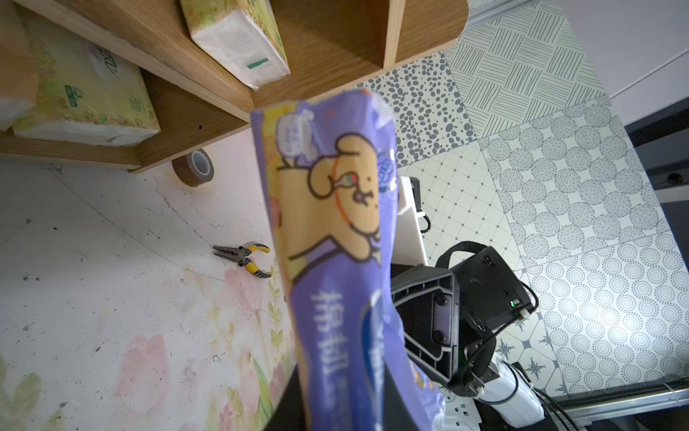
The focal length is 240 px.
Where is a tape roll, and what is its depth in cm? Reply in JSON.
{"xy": [192, 166], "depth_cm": 36.3}
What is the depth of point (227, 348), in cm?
36.2
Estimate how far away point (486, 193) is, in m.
0.684
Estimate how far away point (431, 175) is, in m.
0.719
